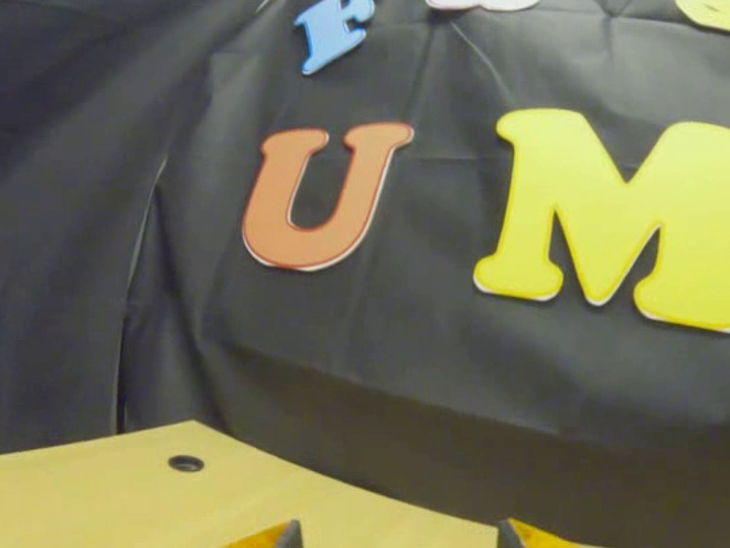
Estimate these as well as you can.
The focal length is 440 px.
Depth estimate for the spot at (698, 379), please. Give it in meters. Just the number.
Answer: 0.286
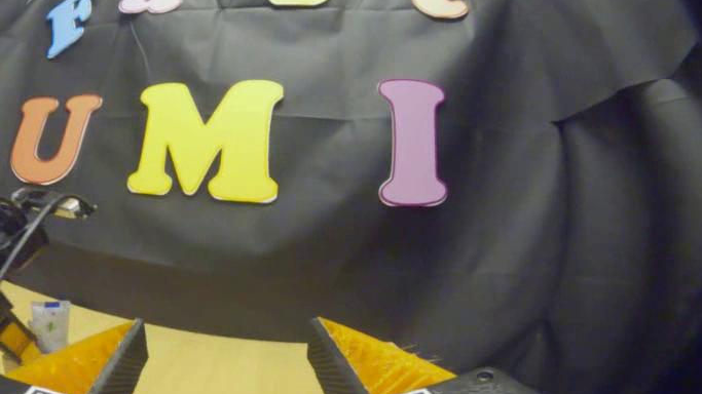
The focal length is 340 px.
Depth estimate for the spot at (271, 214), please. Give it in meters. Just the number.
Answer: 0.415
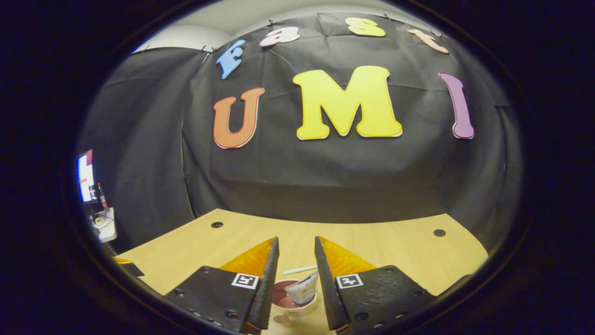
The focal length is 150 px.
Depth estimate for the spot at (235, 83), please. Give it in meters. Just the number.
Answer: 0.602
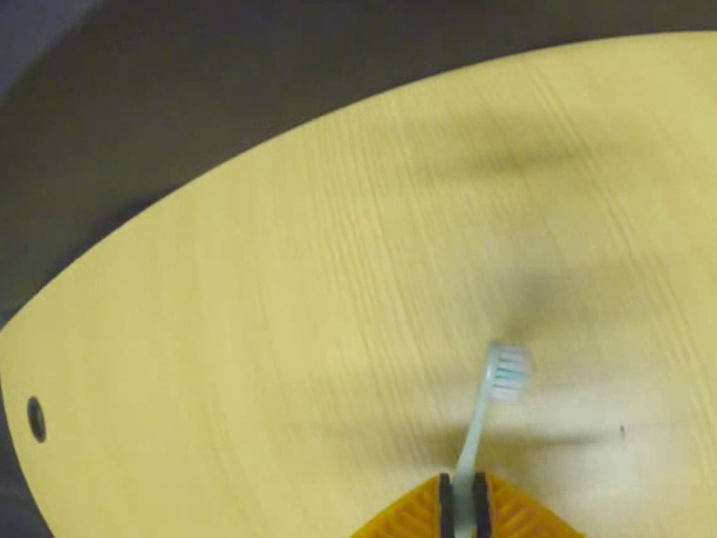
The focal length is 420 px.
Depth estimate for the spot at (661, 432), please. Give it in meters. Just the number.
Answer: 0.122
